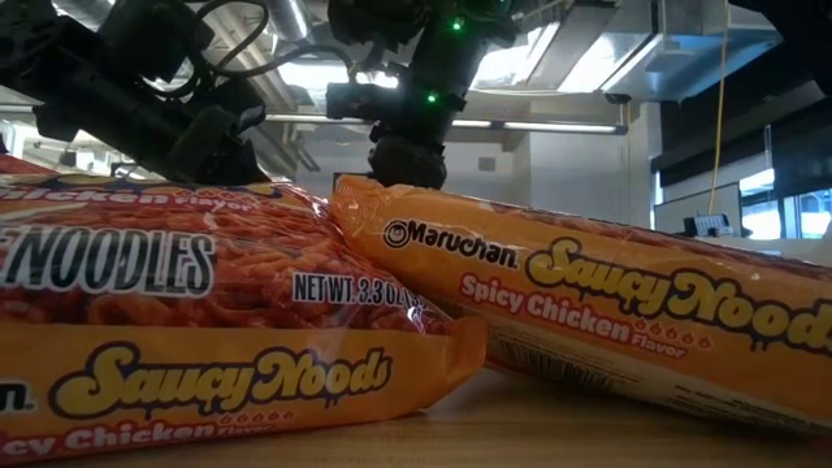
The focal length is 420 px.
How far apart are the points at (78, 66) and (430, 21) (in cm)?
30.4
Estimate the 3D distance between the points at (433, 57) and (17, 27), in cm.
32.7
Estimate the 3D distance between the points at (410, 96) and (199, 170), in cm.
17.3
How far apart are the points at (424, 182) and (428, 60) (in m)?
0.112
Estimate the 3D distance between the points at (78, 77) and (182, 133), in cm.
12.1
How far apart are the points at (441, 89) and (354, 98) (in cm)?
7.3
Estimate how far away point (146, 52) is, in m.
0.339
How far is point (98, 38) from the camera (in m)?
0.339
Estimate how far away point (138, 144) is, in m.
0.342
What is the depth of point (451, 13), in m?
0.337
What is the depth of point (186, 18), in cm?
34.8
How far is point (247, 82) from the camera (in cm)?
37.7
